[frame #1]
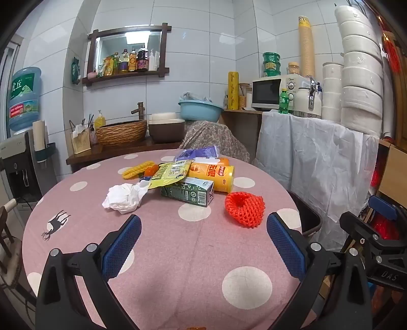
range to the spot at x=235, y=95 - 1.246 meters
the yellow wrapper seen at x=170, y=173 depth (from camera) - 0.362 meters
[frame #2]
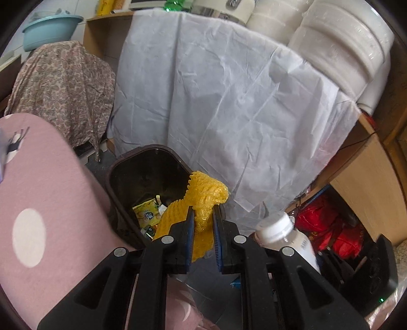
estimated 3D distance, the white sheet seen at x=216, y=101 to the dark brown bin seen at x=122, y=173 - 0.305 meters
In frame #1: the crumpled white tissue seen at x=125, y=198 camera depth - 0.293 meters
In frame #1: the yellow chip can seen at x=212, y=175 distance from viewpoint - 0.367 meters
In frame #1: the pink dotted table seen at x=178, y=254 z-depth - 0.216 meters
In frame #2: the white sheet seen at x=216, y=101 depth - 0.327 meters
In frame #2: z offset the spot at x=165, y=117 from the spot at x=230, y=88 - 0.154 meters
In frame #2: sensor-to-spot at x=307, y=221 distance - 0.453 meters
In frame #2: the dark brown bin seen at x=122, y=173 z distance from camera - 0.387 meters
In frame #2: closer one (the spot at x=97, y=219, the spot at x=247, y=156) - The spot at x=97, y=219
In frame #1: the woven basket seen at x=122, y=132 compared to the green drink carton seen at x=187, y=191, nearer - The green drink carton
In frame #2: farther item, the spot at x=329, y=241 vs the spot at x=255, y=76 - The spot at x=329, y=241
